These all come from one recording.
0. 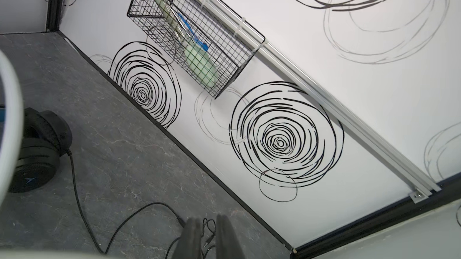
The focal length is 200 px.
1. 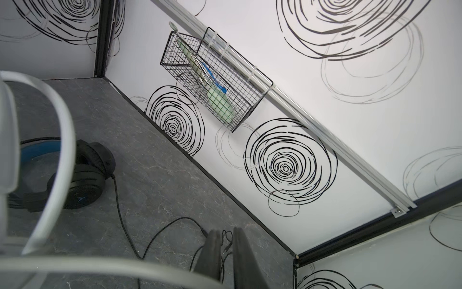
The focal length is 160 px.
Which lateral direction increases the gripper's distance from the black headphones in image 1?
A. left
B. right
B.
